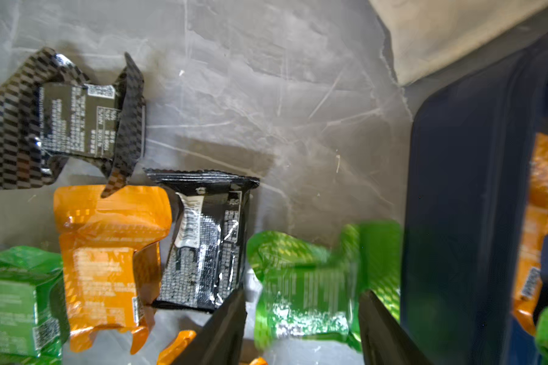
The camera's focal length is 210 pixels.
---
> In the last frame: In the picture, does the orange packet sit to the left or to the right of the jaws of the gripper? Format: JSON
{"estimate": "left"}
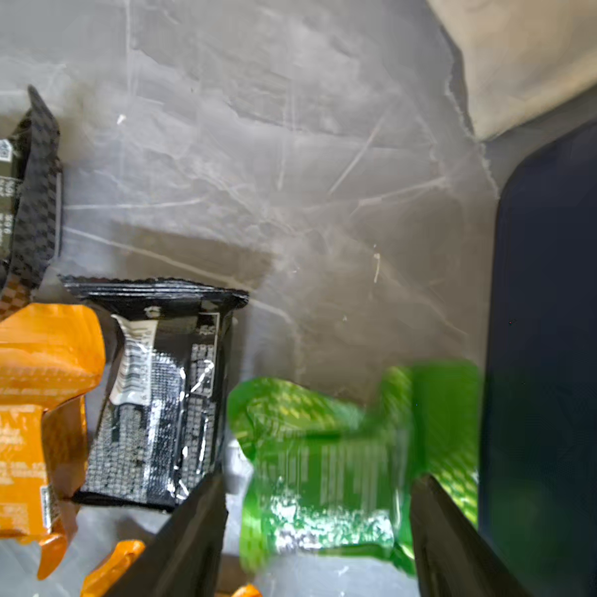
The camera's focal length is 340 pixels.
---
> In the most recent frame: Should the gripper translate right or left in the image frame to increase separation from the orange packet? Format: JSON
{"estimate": "right"}
